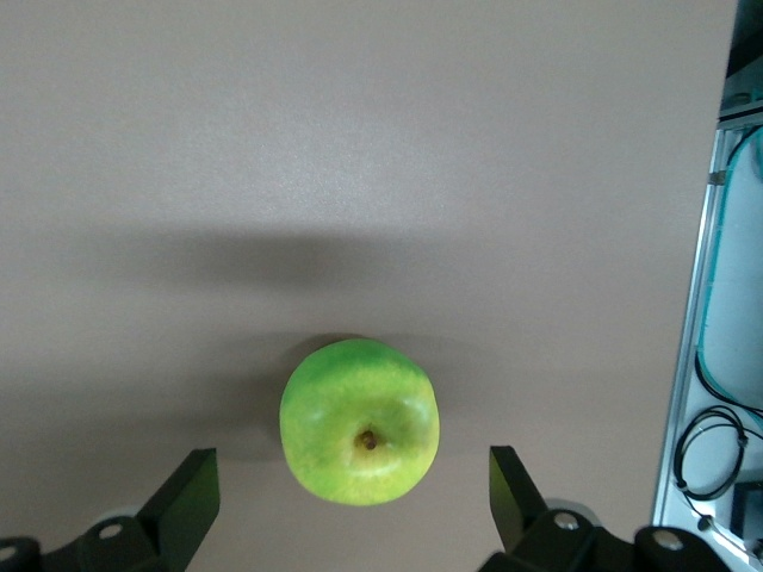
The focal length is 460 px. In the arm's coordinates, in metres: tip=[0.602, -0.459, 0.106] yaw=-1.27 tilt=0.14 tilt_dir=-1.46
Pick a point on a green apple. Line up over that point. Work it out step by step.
Green apple: at (359, 405)
Spot straight below the gripper: (345, 402)
Gap right in the image ≈ 0.006 m
Gap up in the image ≈ -0.003 m
Image right, in the arm's axes = (cos(yaw), sin(yaw)) = (cos(-1.27), sin(-1.27)) = (0.296, -0.955)
Image up, in the arm's axes = (-sin(yaw), cos(yaw)) = (0.955, 0.296)
Move = gap right · image right + gap up · image up = 0.006 · (0.296, -0.955) + (-0.003) · (0.955, 0.296) = (-0.001, -0.007) m
Goal = tip + move = (0.602, -0.459) + (-0.001, -0.007) = (0.601, -0.466) m
Distance to move = √((-0.001)² + (-0.007)²) = 0.007 m
Lined up before the move (within 0.02 m)? 0.007 < 0.02, so yes
